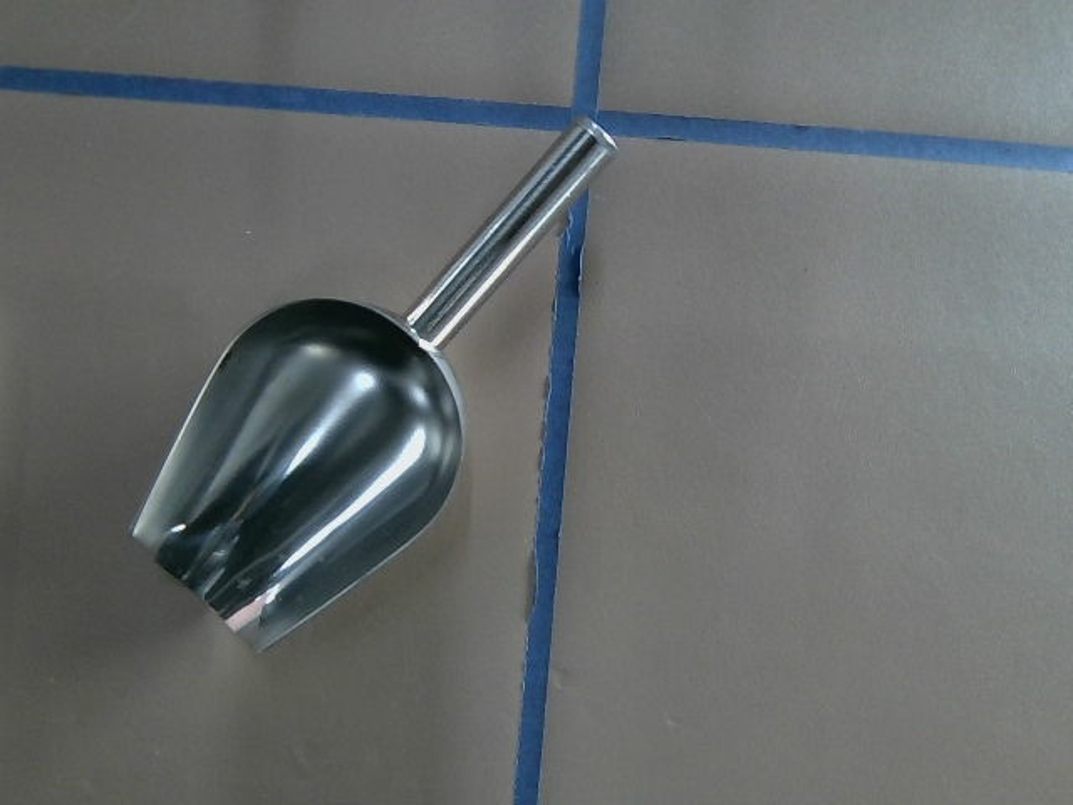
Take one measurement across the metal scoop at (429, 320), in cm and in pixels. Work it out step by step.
Real span ~ 23.3 cm
Edges: (191, 590), (599, 129)
Span in pixels = sqrt((599 - 191)**2 + (590 - 129)**2) = 616 px
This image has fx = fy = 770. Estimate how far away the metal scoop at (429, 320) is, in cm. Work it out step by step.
Distance from the camera = focal length * real span / span in pixels = 770 * 23.3 / 616 = 29.1 cm
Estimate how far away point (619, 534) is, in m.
0.320
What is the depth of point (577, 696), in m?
0.321
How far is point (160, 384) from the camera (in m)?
0.321
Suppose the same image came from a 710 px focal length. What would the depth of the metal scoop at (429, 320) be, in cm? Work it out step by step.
Distance from the camera = focal length * real span / span in pixels = 710 * 23.3 / 616 = 26.9 cm
